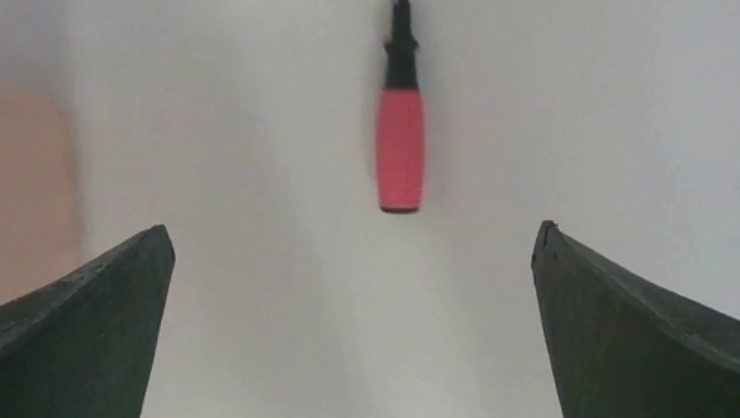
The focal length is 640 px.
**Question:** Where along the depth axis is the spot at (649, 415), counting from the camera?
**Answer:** The distance between the lens and the spot at (649, 415) is 0.093m.

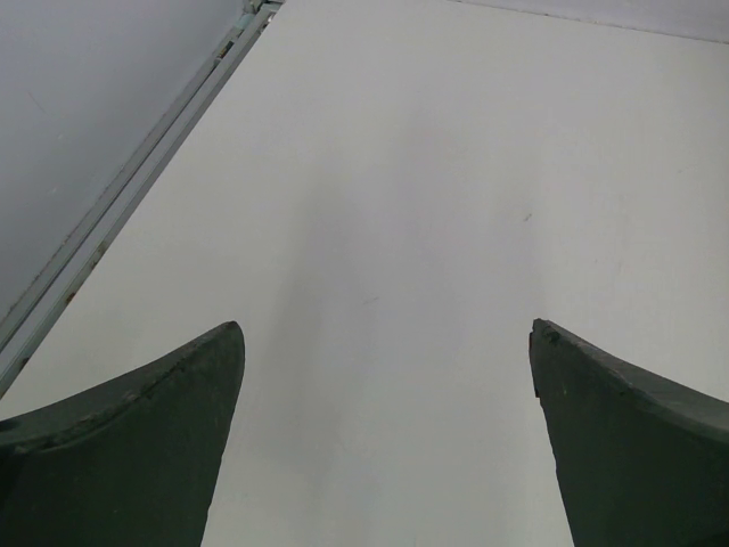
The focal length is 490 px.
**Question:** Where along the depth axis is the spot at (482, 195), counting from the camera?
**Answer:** The distance between the lens and the spot at (482, 195) is 0.316m.

